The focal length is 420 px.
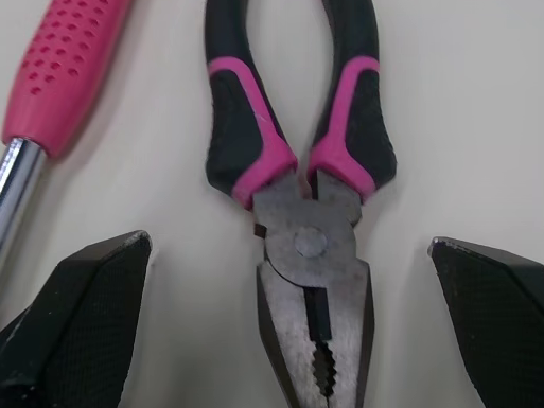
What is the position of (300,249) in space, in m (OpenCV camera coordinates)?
(0.006, 0.010, 0.094)

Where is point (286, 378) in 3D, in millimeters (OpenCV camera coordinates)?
(3, 36, 84)

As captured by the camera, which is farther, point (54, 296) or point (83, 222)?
point (83, 222)

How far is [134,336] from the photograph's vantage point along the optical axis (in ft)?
0.298

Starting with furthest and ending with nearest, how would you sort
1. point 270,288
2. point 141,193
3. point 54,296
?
point 141,193 → point 270,288 → point 54,296

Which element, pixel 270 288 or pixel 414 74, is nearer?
pixel 270 288

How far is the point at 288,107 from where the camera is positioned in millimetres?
122

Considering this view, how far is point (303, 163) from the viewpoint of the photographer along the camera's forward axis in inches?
4.55

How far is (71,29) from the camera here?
11.9cm

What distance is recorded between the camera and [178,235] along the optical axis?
0.107m

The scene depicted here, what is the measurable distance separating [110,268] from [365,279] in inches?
2.11

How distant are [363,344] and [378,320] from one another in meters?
0.012

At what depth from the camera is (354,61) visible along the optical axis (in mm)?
117

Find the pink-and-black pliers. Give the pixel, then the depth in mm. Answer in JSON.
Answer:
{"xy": [303, 226], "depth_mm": 96}

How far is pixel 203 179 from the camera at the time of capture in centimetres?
11.4

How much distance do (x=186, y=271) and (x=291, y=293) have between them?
0.095 ft

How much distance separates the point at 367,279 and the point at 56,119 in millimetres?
90

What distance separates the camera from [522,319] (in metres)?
0.069
